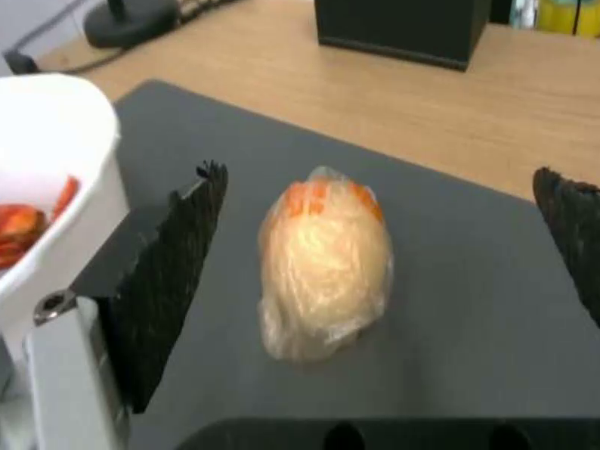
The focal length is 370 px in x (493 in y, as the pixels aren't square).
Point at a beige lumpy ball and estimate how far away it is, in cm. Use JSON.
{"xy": [323, 262], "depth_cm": 20.1}
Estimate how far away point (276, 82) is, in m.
0.445
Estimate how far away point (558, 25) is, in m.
0.679
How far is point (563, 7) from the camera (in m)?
0.677
